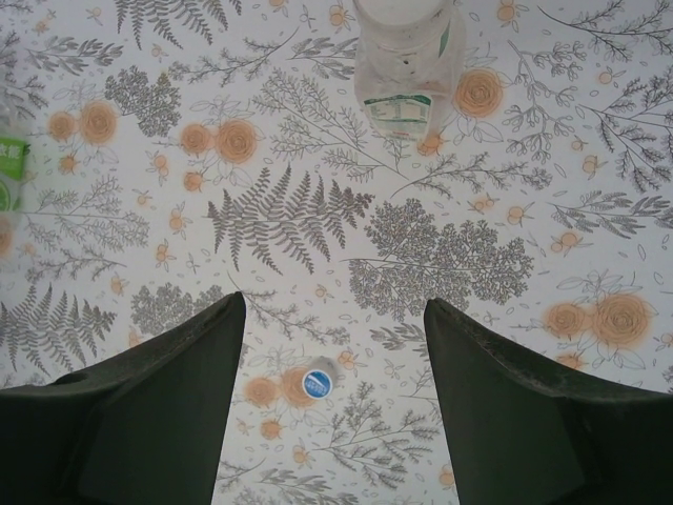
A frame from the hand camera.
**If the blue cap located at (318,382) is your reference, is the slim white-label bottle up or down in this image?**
Up.

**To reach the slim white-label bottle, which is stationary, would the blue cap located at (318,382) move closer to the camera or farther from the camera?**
Closer.

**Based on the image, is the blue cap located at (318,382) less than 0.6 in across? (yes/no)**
No.

